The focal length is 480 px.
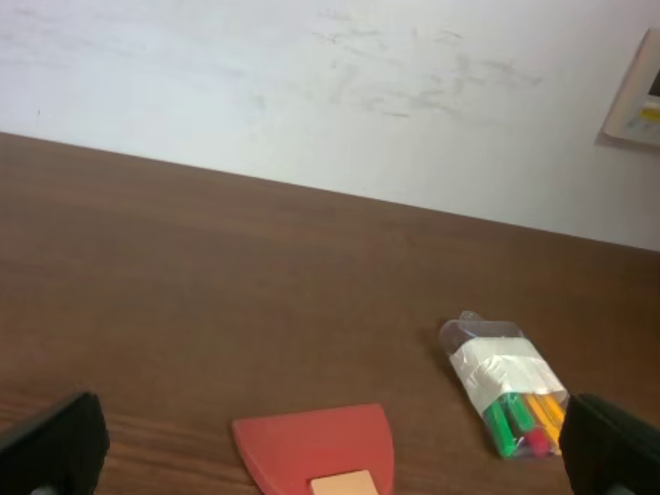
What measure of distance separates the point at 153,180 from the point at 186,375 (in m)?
0.312

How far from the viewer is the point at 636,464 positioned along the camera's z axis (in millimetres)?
73

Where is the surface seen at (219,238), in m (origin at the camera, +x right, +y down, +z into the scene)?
(-0.110, -0.009, 0.481)

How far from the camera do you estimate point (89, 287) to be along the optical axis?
0.381 meters

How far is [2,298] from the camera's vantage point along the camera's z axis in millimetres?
353

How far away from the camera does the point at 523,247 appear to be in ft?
1.946

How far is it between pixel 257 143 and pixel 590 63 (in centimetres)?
39.9

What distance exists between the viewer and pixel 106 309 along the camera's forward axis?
363 mm

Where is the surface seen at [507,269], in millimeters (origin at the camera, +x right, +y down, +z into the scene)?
(198, 25, 536)

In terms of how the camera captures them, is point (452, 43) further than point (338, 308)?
Yes

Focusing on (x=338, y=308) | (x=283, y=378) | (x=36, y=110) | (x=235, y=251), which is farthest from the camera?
(x=36, y=110)

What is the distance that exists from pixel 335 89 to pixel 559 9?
25.9 centimetres

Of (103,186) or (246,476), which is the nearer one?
(246,476)

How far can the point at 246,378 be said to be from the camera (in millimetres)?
332

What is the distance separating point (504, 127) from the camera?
58.0 centimetres

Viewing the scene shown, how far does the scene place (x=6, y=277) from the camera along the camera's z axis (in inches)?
14.70

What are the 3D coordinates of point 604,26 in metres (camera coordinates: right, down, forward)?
(0.301, -0.243, 0.519)

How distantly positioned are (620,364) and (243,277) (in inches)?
13.49

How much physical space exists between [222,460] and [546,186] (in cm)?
52.1

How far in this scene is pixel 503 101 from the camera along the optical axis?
1.855 ft

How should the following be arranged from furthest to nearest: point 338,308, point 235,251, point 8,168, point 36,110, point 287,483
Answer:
point 36,110 → point 8,168 → point 235,251 → point 338,308 → point 287,483

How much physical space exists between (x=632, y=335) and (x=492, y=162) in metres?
0.252

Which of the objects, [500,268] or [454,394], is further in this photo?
[500,268]
